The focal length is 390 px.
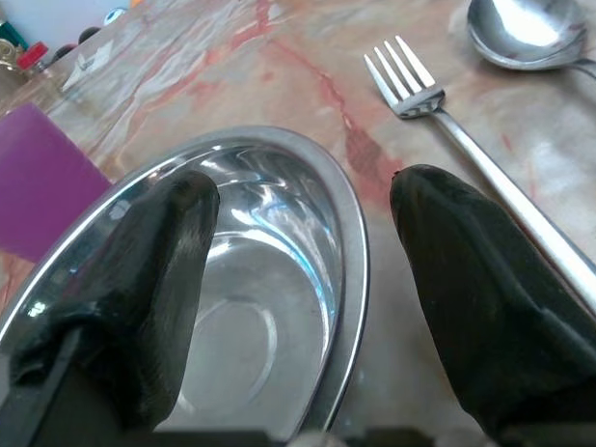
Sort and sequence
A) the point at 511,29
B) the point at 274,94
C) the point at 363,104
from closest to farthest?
the point at 511,29
the point at 363,104
the point at 274,94

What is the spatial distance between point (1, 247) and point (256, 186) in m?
0.127

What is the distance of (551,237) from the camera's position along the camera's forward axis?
0.345 feet

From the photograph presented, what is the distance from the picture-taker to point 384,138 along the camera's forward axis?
16.6cm

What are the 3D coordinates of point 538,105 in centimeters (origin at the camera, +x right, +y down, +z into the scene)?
(8.6, -4.2, 13.9)

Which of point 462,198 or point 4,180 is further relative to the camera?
point 4,180

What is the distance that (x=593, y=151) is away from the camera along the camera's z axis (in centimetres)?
11.9

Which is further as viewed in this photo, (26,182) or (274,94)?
(274,94)

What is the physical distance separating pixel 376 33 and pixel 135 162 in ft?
0.603

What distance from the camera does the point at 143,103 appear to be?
0.367 m

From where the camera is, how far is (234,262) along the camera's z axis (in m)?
0.155

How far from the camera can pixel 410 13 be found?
226 mm

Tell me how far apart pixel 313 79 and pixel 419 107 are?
0.085m

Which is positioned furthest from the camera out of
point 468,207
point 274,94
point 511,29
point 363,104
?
point 274,94

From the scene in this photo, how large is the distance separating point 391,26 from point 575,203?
0.162 meters

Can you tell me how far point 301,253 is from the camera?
141 mm

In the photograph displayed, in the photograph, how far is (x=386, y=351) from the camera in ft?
0.334

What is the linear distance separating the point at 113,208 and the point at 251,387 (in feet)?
0.345

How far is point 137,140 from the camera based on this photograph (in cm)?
30.5

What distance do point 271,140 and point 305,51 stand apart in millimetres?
156

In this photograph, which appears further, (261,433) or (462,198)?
(462,198)

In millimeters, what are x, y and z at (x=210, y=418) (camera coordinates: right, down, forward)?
(-28, 61, 122)

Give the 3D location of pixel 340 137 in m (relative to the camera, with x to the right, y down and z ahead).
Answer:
(0.020, -0.040, 0.180)
